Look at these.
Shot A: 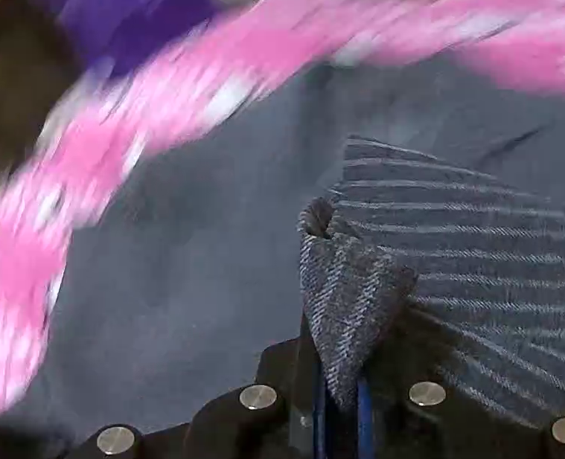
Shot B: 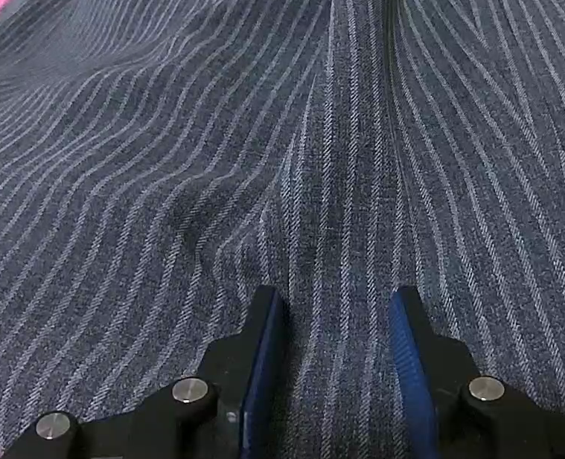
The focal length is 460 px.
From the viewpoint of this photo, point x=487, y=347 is 4.0 inches away.
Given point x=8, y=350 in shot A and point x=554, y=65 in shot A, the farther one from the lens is point x=8, y=350 in shot A.
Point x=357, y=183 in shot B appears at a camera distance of 5.1 inches.
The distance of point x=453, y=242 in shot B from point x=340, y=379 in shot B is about 1.9 inches.
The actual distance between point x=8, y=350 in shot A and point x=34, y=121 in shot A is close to 90.1 inches.
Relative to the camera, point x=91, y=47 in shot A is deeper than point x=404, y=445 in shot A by 22.8 inches.
